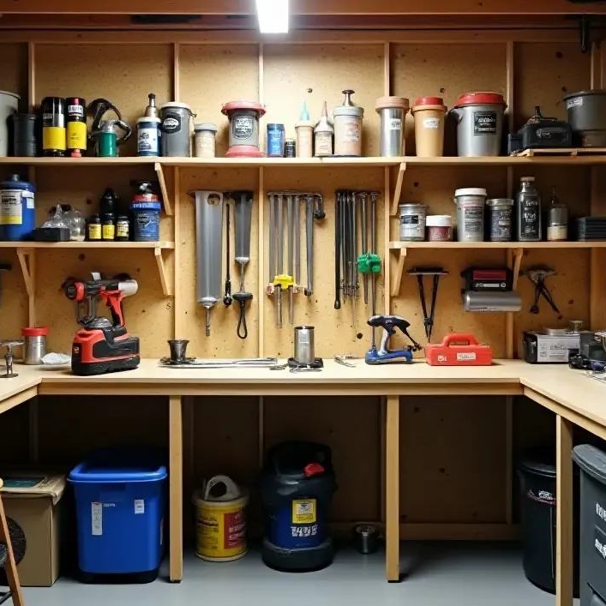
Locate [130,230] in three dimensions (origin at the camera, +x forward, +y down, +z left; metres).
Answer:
(3.96, -0.39, 0.93)

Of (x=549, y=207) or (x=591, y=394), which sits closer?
(x=591, y=394)

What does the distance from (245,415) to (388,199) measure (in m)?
1.45

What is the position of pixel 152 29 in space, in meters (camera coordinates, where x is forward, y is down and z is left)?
(4.02, -1.51, 0.83)

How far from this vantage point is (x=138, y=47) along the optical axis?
4.08 meters

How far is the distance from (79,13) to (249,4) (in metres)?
0.88

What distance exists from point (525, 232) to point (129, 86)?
2.30 metres

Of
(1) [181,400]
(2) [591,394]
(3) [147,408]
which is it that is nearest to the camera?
(2) [591,394]

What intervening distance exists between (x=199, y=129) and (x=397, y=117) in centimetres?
105

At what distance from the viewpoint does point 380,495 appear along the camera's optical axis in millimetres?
4152

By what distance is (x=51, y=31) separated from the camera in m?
4.04

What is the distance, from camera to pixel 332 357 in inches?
163

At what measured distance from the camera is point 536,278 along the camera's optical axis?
13.5 ft

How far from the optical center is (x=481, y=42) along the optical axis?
161 inches

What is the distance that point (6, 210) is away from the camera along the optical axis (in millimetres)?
3818

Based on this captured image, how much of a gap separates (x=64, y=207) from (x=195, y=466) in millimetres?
1631

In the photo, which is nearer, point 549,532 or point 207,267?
point 549,532

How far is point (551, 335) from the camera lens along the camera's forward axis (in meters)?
3.89

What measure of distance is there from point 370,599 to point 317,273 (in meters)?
1.71

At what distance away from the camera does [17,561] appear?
11.1ft

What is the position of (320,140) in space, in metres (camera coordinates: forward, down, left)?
(3.89, -0.86, -0.09)

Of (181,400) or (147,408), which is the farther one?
(147,408)

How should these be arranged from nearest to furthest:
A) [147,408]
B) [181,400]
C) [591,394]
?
[591,394] → [181,400] → [147,408]
